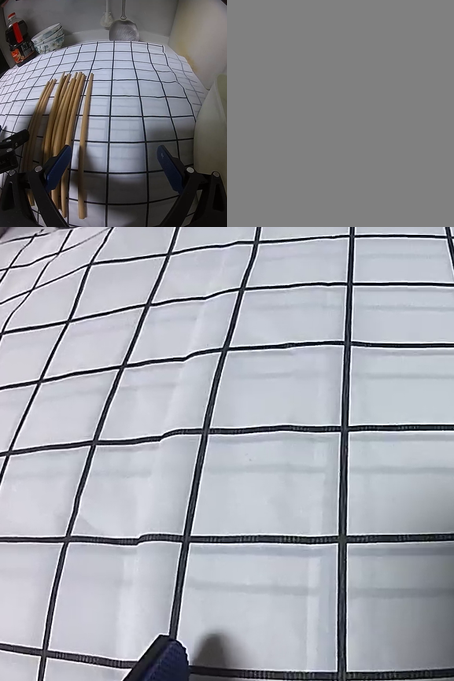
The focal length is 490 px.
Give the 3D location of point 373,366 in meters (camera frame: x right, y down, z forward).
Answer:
(0.051, -0.032, 0.165)

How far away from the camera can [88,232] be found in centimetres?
28.9

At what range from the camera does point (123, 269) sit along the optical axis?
0.244 m

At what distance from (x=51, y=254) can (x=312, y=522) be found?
0.265 metres

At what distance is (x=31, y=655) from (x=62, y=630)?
0.049 feet

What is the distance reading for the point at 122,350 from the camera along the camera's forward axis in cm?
20.9

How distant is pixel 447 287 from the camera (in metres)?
0.180

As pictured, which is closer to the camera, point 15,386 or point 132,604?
point 132,604

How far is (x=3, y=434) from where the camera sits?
0.669 ft

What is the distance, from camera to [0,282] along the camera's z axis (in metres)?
0.295

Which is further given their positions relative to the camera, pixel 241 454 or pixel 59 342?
pixel 59 342

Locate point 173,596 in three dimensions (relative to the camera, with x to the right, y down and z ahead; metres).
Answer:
(-0.017, 0.040, 0.137)

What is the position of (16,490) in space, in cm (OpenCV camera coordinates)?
(-8.6, 1.2, 18.2)

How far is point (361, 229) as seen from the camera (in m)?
0.214

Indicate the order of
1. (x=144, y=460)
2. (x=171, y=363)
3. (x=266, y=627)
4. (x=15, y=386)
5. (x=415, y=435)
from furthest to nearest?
(x=15, y=386), (x=171, y=363), (x=144, y=460), (x=415, y=435), (x=266, y=627)

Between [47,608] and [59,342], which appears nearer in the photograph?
[47,608]

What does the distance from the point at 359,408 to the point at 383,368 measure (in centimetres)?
2.1

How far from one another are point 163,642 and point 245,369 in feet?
0.348

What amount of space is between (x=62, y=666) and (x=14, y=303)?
8.60 inches

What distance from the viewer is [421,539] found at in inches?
4.94

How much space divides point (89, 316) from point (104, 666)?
16.7 centimetres

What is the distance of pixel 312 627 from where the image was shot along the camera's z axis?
0.121 m

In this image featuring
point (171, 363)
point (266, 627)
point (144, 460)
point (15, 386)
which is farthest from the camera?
point (15, 386)
